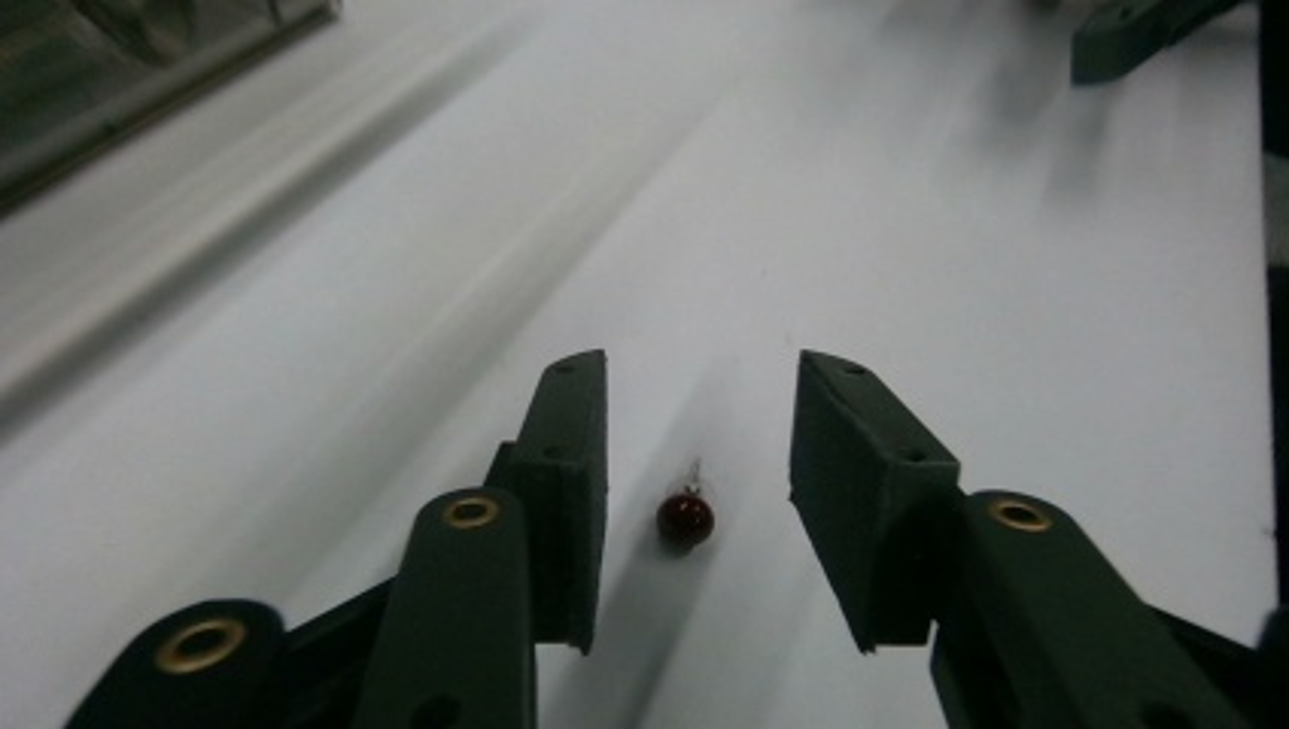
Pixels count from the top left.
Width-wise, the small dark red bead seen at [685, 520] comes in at 1 centimeter.
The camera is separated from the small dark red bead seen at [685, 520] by 13 centimeters.
